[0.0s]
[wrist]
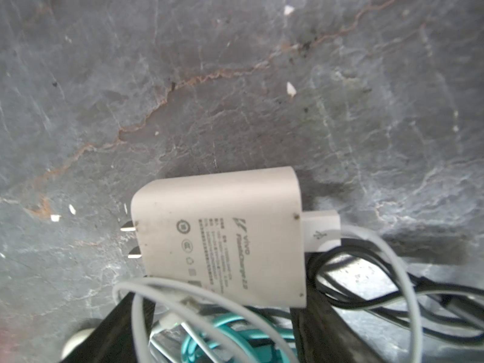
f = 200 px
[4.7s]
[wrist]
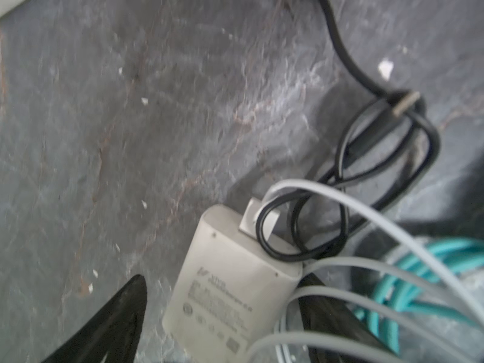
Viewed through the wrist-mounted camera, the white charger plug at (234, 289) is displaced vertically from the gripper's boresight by 0.4 in up.
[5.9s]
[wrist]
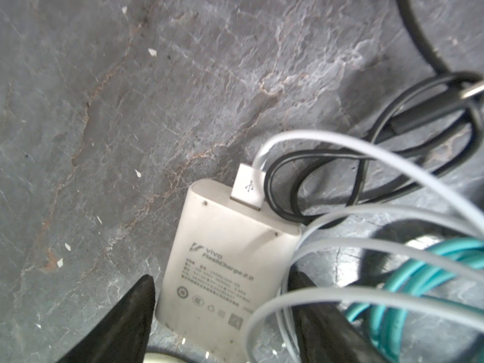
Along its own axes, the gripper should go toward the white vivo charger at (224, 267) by 0.1 in to the right and 0.9 in up.
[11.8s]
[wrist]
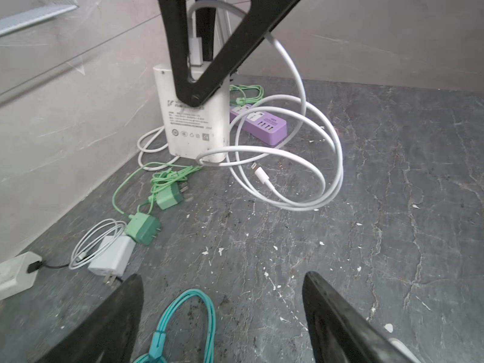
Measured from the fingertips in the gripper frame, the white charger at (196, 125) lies 0.6 in to the left, 2.1 in up and 2.9 in forward.
